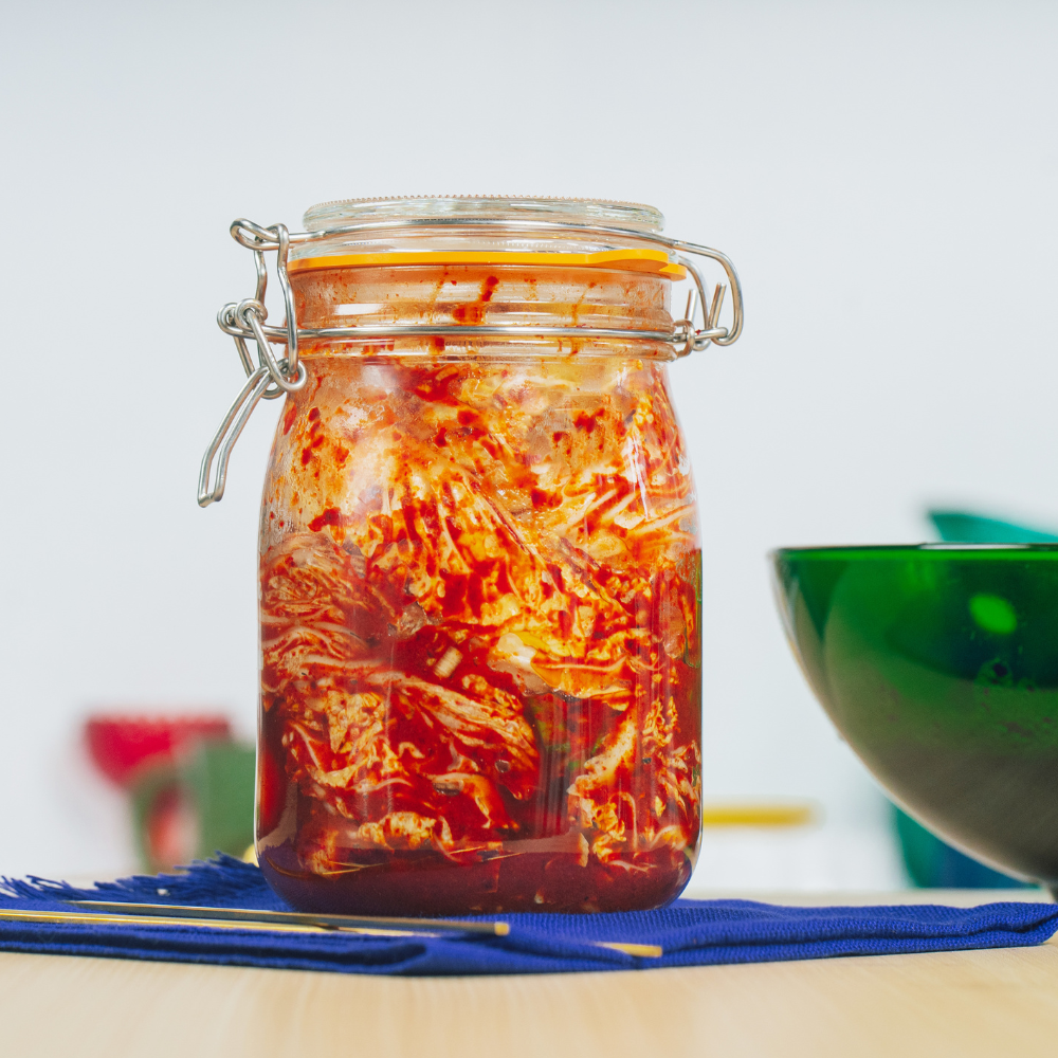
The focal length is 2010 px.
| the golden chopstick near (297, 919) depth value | 47cm. |
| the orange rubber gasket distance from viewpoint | 49cm. |
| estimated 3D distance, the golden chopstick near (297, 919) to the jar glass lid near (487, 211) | 18cm. |
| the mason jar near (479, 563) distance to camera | 48cm. |
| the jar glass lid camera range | 50cm. |
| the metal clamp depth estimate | 50cm. |
